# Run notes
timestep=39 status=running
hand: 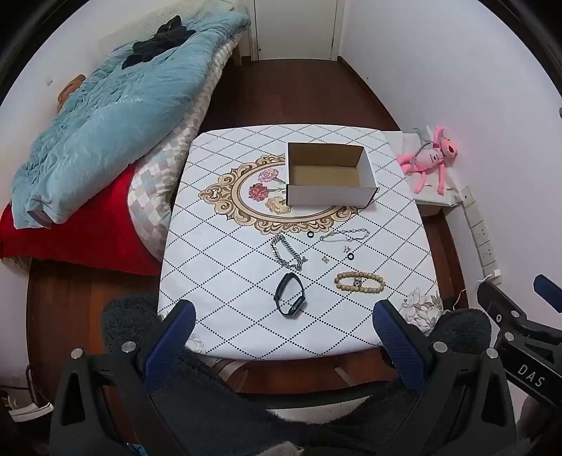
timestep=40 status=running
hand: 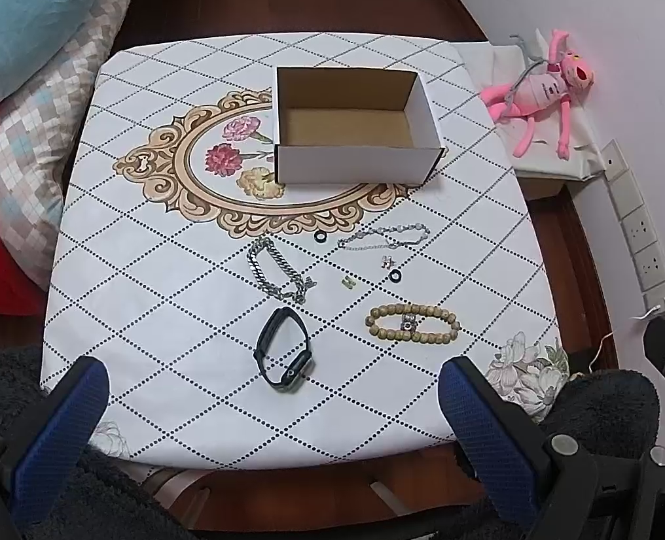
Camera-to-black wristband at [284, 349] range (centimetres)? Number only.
37.4
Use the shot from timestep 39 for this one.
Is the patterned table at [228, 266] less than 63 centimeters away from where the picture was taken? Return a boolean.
true
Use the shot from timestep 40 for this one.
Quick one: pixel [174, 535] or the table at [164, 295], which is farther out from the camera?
table at [164, 295]
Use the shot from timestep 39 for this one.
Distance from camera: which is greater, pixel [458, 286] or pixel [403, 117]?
pixel [403, 117]
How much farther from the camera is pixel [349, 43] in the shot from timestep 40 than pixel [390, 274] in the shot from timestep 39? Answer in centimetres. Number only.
15.6
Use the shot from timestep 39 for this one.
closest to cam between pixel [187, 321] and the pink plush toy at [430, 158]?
pixel [187, 321]
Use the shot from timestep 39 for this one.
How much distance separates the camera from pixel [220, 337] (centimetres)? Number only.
33.5
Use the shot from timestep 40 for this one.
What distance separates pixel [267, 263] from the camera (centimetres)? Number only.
40.1
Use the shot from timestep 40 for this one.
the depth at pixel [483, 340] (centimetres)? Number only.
40.4
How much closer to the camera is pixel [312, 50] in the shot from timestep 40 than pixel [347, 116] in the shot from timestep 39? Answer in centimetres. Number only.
73.1
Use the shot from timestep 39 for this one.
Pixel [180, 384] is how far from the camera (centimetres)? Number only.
24.0
